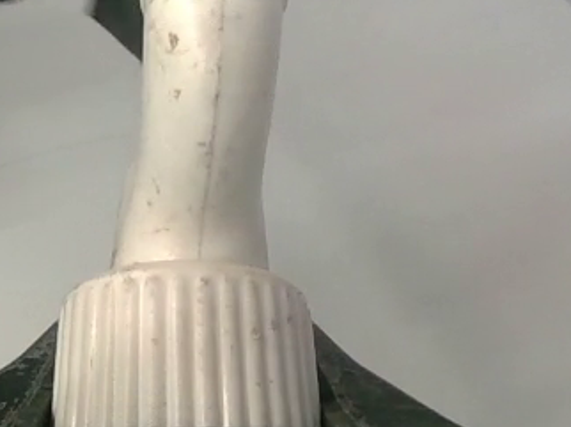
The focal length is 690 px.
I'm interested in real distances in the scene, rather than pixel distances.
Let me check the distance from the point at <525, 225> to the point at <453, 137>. Approximately 4.1 in.
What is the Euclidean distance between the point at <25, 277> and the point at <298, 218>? Approximately 8.2 in.
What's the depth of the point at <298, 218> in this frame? Approximately 21.2 in.
